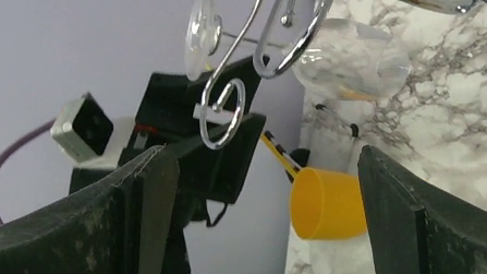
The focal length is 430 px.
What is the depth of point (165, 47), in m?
0.89
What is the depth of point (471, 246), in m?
0.06
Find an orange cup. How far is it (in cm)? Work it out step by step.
Location: (326, 198)
Endpoints: (328, 170), (328, 239)
Size in pixels = 239 - 170 = 69 px
Actual size ≈ 7.4 cm
Depth = focal length · actual size / size in pixels = 430 · 7.4 / 69 = 46.1 cm
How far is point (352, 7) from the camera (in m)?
0.81
